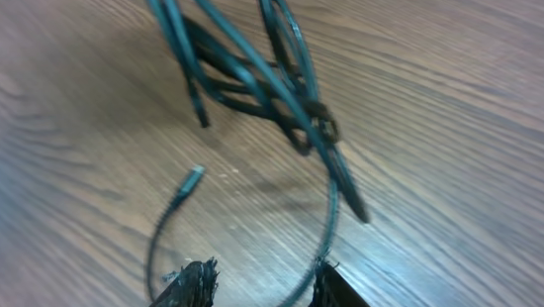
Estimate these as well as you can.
The difference in camera distance, the spot at (78, 17) minus the spot at (540, 61), is 4 inches.
